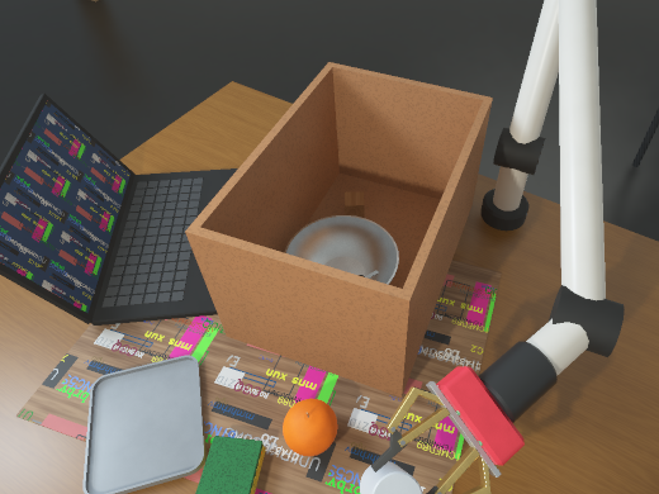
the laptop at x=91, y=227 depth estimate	85.6 centimetres
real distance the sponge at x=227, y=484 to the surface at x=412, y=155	54.8 centimetres
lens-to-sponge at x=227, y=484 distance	62.0 centimetres
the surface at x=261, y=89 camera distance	256.0 centimetres
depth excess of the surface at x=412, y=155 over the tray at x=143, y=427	17.6 centimetres
